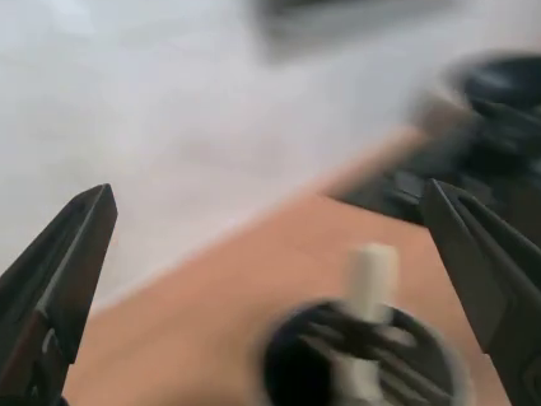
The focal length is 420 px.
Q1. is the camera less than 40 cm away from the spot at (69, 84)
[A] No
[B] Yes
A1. A

